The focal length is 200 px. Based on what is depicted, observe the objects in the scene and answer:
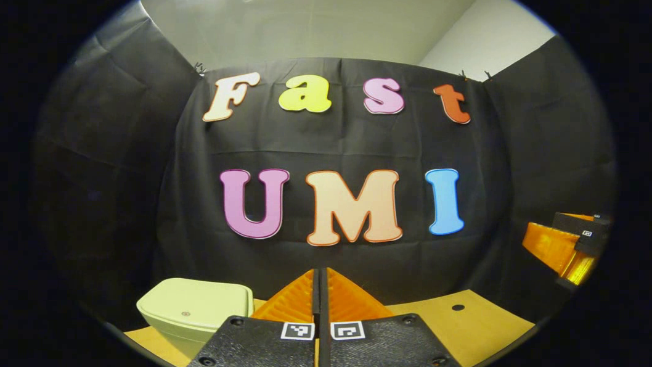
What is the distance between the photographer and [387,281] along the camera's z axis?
2.142 feet

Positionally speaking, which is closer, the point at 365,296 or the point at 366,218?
the point at 365,296

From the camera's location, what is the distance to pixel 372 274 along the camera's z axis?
2.163ft

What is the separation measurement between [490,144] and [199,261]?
146.1 centimetres

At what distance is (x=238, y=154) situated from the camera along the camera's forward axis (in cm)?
73.2

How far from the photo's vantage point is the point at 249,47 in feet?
5.287

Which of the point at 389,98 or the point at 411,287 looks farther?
the point at 389,98

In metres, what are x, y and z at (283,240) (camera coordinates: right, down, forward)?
(-0.159, 0.241, 0.696)

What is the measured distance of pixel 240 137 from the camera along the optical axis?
0.743m

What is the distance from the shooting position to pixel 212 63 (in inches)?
69.63

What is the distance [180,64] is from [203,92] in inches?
9.59

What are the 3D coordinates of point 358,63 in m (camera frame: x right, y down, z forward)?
(0.167, -0.676, 0.806)

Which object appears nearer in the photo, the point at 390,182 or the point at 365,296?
the point at 365,296

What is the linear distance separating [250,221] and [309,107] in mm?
575

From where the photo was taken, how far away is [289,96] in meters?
0.777

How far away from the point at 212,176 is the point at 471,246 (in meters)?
1.115

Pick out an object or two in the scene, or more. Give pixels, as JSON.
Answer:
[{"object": "wooden desk", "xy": [471, 330]}]

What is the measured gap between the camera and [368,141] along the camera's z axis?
0.729m
